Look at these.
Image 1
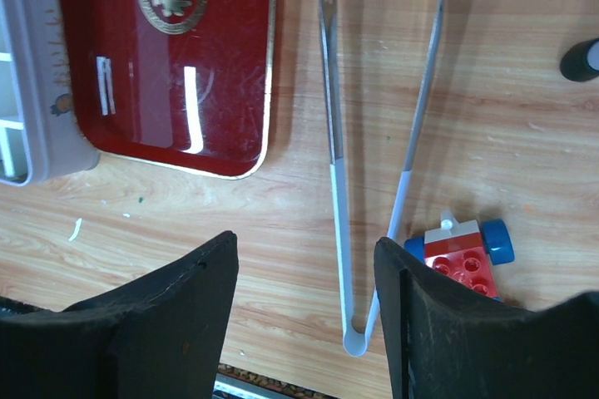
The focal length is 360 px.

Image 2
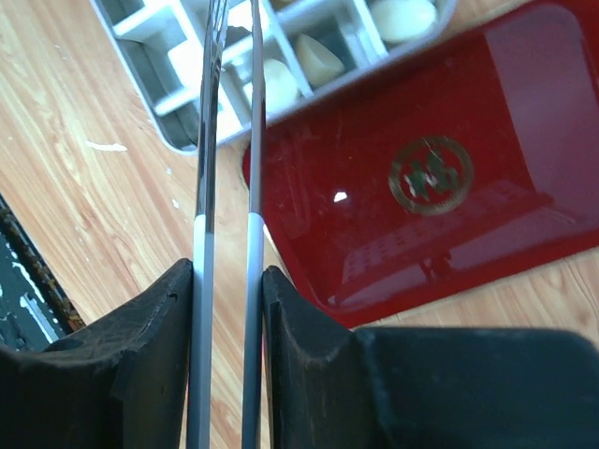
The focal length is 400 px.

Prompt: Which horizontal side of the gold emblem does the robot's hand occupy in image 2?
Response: Left.

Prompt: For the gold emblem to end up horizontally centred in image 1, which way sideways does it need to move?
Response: Right.

